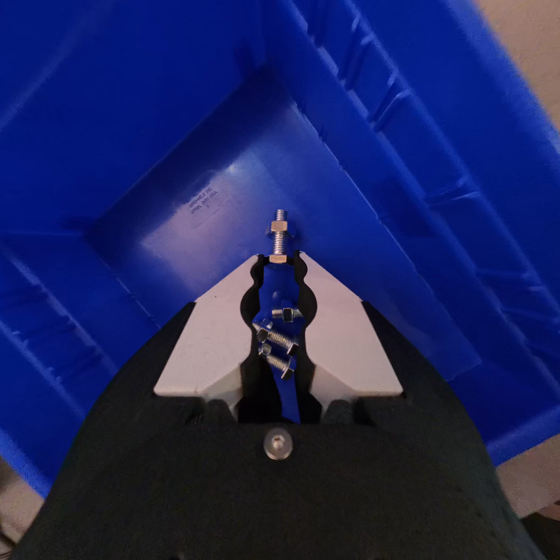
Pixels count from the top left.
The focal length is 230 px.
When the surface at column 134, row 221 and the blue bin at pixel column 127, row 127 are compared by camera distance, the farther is the surface at column 134, row 221.
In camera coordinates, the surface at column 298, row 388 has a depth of 19 cm.
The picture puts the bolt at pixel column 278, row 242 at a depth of 15 cm.
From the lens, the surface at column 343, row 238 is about 17 cm away.
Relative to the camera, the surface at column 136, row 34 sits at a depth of 10 cm.
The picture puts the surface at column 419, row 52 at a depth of 7 cm.
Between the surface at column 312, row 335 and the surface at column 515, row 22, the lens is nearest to the surface at column 312, row 335.
